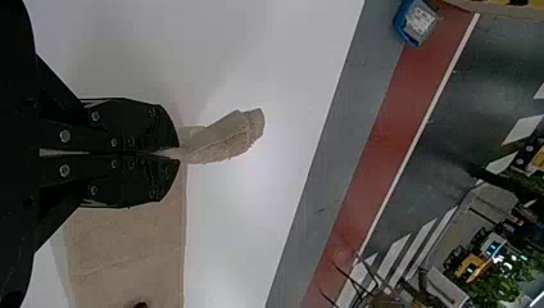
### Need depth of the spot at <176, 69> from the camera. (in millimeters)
345 mm.

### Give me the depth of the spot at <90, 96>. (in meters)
0.307 m.

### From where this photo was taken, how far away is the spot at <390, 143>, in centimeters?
258.8 cm.

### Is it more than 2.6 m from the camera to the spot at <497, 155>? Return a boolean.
True

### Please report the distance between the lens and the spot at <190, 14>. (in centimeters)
32.2 cm.

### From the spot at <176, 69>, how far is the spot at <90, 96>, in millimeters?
100 mm.

